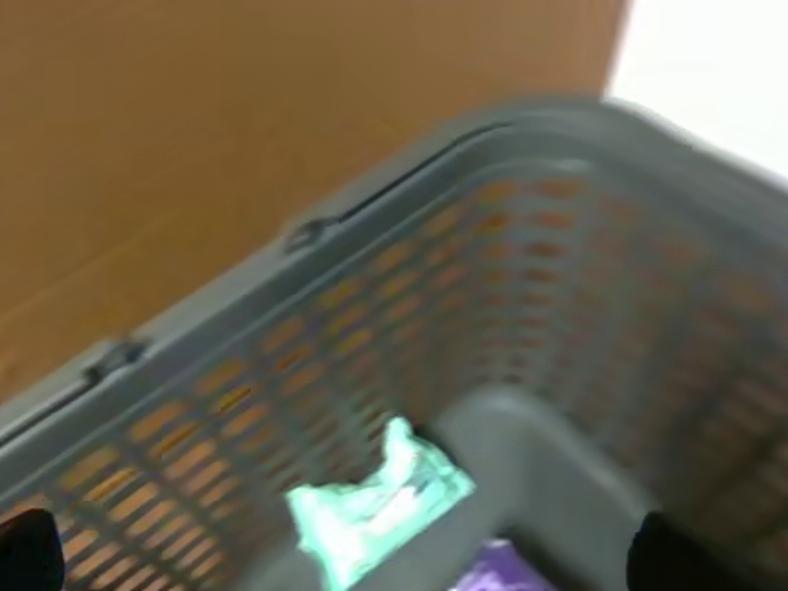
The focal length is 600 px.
Query: Someone sharing the camera's viewpoint is told to glance toward the basket at pixel (210,369). With 12 o'clock straight ahead, should they glance nearer 3 o'clock or 9 o'clock?
Result: 9 o'clock.
Query: Say the basket at pixel (210,369) is blown leftward. Does it drift toward the edge or the middle of the image?
Result: The edge.
